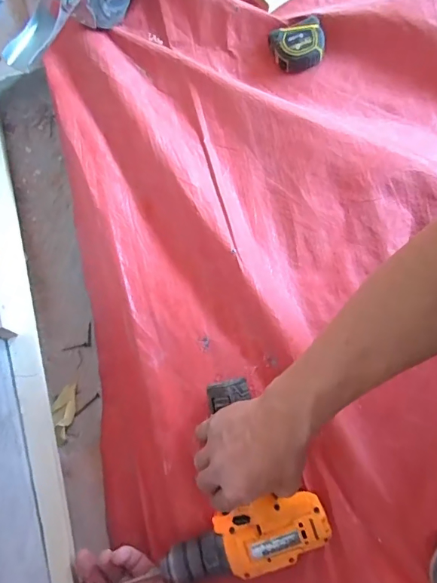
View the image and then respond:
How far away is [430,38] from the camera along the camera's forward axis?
583 mm

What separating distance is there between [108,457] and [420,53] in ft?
2.34

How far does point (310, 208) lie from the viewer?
1.870 ft

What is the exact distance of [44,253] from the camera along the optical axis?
62.7 cm

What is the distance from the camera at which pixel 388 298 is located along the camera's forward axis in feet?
1.17

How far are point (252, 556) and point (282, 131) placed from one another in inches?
20.15

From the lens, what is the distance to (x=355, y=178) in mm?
558

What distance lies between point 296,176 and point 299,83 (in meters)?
0.16

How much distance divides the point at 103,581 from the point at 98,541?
50 mm

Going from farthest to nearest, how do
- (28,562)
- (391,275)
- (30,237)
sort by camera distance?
1. (30,237)
2. (28,562)
3. (391,275)

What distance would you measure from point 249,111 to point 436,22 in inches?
11.56

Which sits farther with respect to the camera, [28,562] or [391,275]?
[28,562]

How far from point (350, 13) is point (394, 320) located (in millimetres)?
488

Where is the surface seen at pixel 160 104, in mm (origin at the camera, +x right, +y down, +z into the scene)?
(-86, -275, 599)

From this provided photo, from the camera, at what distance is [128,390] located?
1.851ft

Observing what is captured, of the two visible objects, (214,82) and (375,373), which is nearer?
(375,373)

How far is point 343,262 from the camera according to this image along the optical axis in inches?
22.36

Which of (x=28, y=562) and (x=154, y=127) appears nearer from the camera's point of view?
(x=28, y=562)

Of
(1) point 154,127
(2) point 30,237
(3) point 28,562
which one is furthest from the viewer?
(2) point 30,237

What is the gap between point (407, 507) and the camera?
0.52 meters

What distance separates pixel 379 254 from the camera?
56.6cm

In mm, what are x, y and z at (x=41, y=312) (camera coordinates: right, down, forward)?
(-264, 30, 619)

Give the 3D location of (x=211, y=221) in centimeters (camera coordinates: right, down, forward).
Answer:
(-1.0, -9.3, 54.7)
